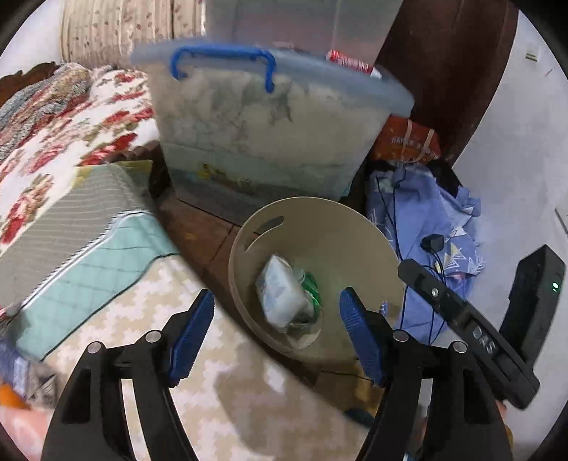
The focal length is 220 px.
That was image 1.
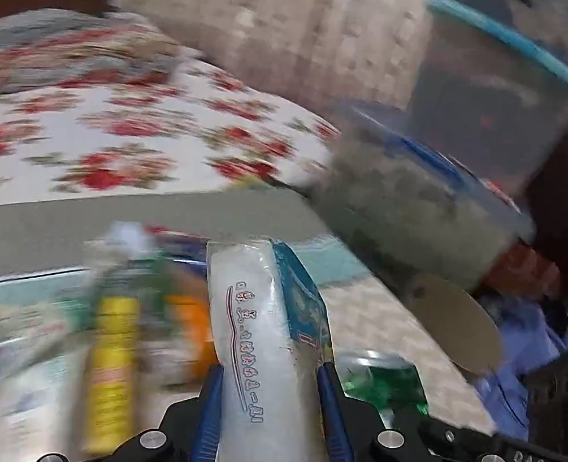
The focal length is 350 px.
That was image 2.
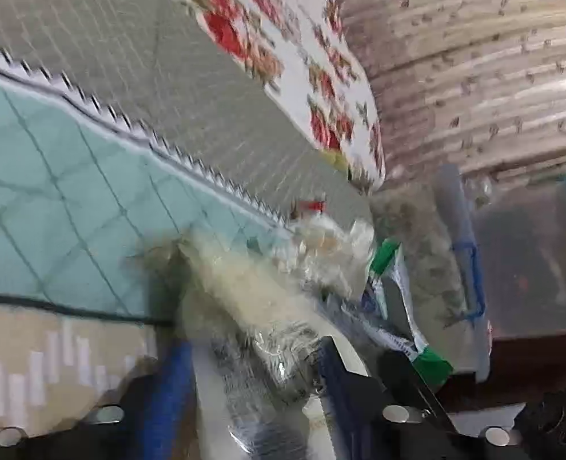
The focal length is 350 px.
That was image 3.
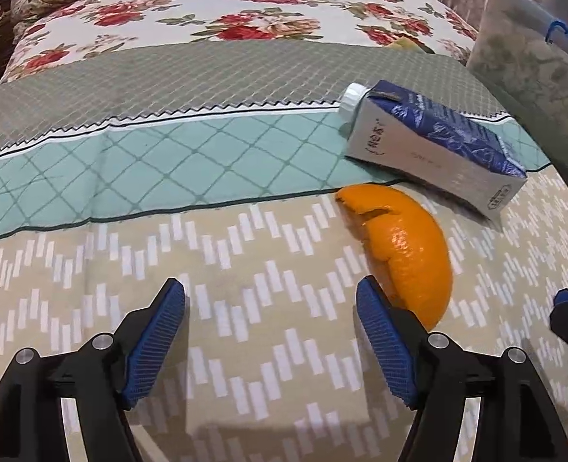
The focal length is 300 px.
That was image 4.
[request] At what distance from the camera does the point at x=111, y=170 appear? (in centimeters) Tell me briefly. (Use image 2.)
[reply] 65.2 centimeters.
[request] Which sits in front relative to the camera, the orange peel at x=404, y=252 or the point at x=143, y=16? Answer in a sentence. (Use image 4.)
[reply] That would be the orange peel at x=404, y=252.
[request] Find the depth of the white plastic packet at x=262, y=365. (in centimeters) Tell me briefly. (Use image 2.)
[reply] About 10.8 centimeters from the camera.
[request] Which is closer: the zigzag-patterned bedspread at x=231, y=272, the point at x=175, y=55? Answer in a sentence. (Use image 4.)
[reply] The zigzag-patterned bedspread at x=231, y=272 is closer.
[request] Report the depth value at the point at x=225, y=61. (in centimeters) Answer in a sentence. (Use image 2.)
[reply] The point at x=225, y=61 sits about 160.8 centimeters away.
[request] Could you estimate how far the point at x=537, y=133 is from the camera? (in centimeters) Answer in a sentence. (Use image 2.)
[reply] It's 51.9 centimeters away.
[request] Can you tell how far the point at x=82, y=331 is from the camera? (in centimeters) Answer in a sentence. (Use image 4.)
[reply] Its depth is about 10.7 centimeters.
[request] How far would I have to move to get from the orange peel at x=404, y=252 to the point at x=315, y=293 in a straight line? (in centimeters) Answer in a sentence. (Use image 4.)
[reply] My estimate is 4.6 centimeters.
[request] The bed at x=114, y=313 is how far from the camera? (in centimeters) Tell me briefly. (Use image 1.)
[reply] Roughly 15.4 centimeters.
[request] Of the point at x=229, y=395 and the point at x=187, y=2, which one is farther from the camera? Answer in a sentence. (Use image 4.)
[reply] The point at x=187, y=2 is the farther one.
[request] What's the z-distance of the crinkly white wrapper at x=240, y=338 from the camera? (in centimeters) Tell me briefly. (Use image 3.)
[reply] Approximately 11.9 centimeters.
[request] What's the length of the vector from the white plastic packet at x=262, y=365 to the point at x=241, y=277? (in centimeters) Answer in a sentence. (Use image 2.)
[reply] I get 3.5 centimeters.
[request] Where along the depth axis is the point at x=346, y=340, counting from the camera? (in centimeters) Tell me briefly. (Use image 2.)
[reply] Around 37.7 centimeters.
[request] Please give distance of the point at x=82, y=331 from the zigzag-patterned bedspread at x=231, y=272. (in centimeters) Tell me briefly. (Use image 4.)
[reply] Roughly 7.9 centimeters in a straight line.
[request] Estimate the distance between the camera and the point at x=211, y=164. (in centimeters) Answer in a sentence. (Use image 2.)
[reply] The camera is 79.3 centimeters from the point at x=211, y=164.
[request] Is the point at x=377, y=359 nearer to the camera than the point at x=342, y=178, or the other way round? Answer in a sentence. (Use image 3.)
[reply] It's the point at x=377, y=359.
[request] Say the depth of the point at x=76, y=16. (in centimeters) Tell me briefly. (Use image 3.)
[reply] Depth: 13.3 centimeters.
